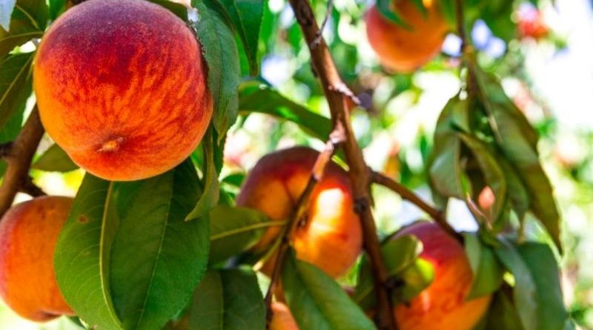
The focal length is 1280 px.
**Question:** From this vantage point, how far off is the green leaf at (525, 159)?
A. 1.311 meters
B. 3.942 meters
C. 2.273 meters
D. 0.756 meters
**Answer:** D

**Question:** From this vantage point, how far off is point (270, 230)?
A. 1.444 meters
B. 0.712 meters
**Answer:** B

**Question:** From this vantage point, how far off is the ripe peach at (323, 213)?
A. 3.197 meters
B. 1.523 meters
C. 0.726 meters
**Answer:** C

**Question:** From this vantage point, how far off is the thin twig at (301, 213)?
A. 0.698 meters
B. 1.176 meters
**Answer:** A

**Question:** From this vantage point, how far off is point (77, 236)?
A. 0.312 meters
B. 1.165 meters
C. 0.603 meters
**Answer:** C

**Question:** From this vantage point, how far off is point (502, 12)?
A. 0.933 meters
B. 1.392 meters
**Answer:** A

